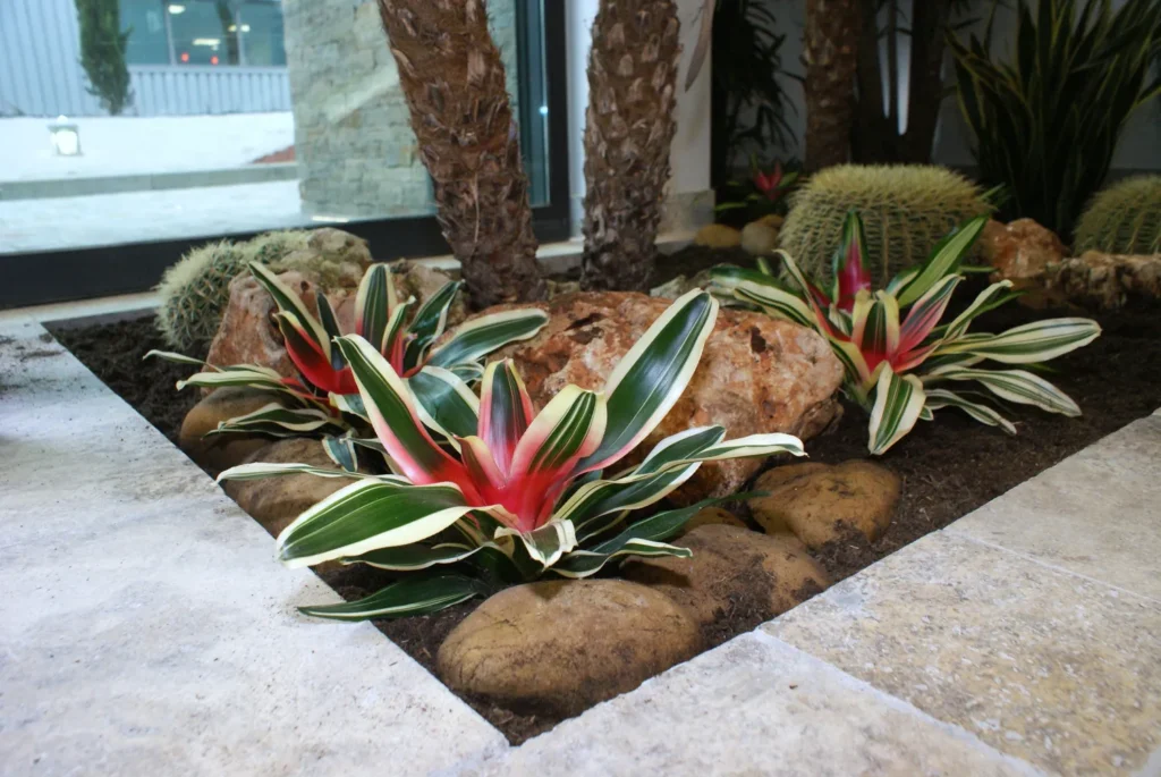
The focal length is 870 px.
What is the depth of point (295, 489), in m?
0.984
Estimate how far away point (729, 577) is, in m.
0.912
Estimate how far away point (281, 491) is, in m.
0.984
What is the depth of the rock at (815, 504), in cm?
99.5
